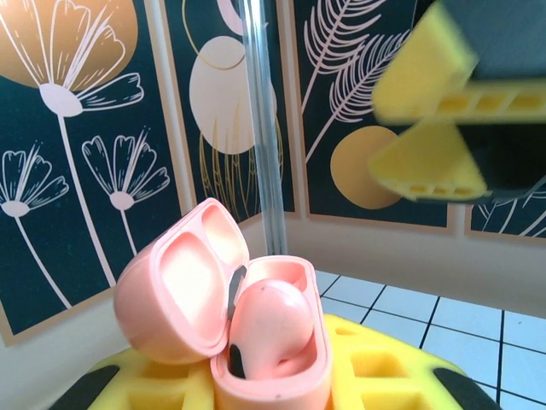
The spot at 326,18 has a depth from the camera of six hundred eighty-two millimetres.
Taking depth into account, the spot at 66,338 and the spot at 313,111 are six hundred thirty-one millimetres apart.
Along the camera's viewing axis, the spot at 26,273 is four hundred fifty-four millimetres out.
